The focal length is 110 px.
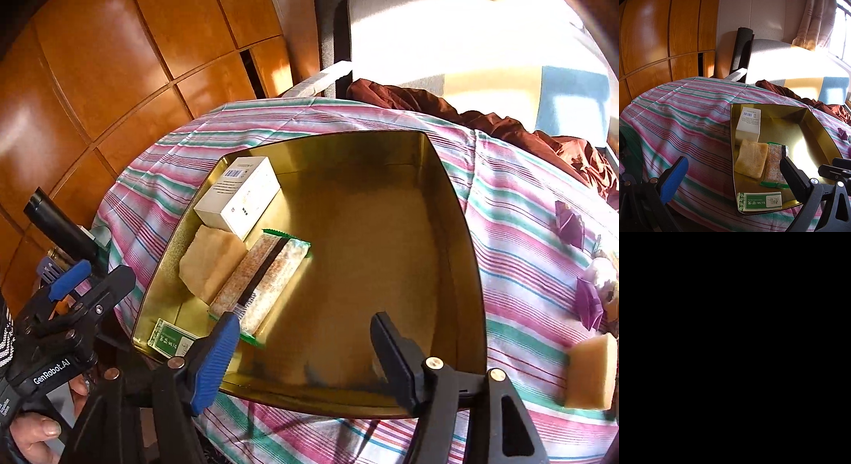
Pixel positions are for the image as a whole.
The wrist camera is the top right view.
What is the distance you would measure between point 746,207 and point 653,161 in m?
0.221

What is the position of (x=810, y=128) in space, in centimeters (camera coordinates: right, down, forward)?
(25.9, 3.9, 30.7)

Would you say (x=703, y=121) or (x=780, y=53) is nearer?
(x=703, y=121)

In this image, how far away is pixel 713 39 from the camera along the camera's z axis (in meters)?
1.111

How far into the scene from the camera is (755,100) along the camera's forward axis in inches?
17.50

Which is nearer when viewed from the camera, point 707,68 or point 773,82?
point 773,82

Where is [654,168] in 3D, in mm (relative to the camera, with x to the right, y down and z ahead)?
(-179, 113, 171)

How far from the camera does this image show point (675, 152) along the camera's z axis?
8.70 inches

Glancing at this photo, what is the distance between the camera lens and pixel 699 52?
96.2 centimetres

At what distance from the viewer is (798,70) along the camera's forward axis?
32.66 inches

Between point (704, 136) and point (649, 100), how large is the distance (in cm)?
40.9

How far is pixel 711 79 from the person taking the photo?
2.105 ft

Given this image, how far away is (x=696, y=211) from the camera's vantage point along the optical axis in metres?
0.126

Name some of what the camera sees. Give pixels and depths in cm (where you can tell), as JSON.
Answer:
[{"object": "yellow sponge", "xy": [751, 161], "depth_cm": 18.7}, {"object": "green-labelled box", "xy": [759, 201], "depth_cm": 12.5}, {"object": "clear snack packet", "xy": [776, 162]}, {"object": "gold tin box", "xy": [822, 125]}, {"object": "white carton", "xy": [749, 123], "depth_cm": 24.5}]

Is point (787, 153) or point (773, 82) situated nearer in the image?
point (787, 153)

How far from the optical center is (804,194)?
0.051 m

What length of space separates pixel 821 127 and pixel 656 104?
2.062 ft

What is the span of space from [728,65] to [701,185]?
1386 millimetres
